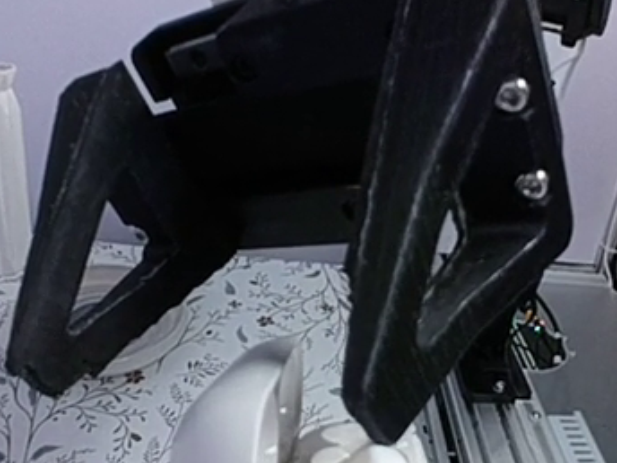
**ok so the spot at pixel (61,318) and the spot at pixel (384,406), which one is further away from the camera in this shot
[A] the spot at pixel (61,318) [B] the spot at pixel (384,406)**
[A] the spot at pixel (61,318)

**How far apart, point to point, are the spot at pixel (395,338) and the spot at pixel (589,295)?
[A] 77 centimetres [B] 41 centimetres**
[A] 77 centimetres

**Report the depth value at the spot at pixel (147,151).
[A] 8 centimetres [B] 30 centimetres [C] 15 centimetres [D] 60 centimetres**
[C] 15 centimetres

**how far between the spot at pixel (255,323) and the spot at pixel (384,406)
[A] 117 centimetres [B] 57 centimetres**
[B] 57 centimetres

